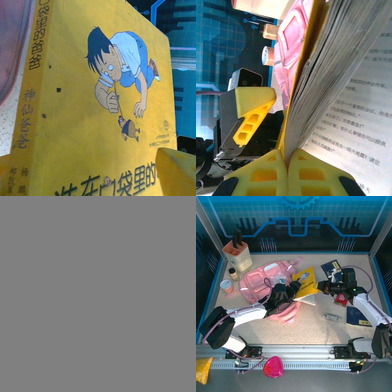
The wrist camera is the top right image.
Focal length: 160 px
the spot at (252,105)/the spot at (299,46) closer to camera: spot at (252,105)
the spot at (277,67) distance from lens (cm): 53
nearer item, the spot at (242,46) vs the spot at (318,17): spot at (318,17)
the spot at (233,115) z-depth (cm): 14
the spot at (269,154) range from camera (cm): 8
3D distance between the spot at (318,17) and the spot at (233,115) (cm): 10
